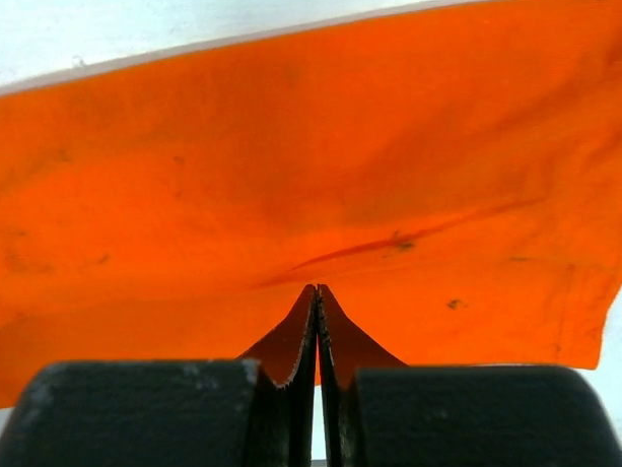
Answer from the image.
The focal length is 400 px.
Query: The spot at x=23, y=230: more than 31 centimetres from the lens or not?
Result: no
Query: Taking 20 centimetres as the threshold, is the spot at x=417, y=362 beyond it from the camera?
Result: yes
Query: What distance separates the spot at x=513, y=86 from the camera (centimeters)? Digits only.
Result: 13
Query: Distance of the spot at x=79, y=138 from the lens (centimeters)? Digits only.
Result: 15
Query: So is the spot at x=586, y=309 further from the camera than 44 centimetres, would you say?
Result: no
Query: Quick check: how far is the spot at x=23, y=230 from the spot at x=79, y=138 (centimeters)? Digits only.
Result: 6
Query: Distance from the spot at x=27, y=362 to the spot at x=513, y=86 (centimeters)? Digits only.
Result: 30
